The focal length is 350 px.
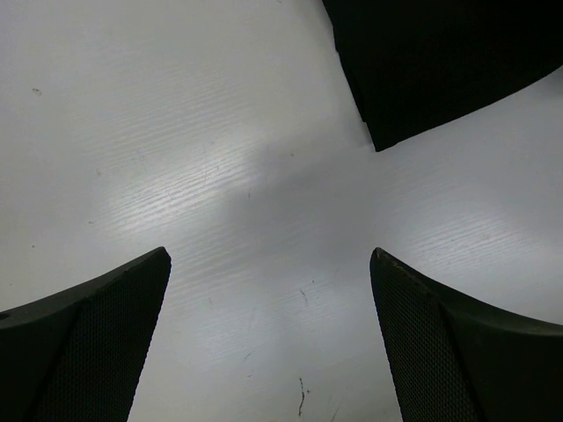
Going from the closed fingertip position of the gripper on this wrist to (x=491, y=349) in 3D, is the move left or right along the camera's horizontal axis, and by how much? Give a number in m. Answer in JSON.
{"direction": "right", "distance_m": 0.044}

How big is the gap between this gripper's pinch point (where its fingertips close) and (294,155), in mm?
165

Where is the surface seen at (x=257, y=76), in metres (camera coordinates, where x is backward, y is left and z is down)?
(-0.290, 0.020, -0.115)

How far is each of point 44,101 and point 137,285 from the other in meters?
0.25

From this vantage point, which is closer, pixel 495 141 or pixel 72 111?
pixel 72 111

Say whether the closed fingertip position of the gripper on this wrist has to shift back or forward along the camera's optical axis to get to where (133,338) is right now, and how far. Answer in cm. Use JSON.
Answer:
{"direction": "back", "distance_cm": 3.7}

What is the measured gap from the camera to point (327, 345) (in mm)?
324

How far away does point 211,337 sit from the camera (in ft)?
1.04

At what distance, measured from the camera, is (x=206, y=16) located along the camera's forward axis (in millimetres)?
281

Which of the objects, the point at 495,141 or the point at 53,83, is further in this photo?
the point at 495,141

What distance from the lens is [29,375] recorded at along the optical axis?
0.07 m

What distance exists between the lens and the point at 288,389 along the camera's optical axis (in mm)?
328

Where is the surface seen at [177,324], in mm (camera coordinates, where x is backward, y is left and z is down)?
(-314, 95, 101)

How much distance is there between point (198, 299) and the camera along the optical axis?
1.022 feet

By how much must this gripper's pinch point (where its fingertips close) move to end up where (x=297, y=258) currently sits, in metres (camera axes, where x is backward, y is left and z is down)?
(-0.162, -0.021, 0.024)

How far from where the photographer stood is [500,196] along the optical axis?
31.4 centimetres

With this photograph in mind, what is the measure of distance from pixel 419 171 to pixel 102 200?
0.913 ft

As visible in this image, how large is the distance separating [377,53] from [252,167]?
0.464 feet

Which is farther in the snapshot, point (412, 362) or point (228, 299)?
point (228, 299)

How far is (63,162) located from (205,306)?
0.570 ft

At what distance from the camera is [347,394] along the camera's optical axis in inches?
13.07

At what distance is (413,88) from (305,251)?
16.8 cm

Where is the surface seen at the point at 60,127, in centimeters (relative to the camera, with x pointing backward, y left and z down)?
(-28.6, 18.5, -7.3)

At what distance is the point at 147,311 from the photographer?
0.408 feet

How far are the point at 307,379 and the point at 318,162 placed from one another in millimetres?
205
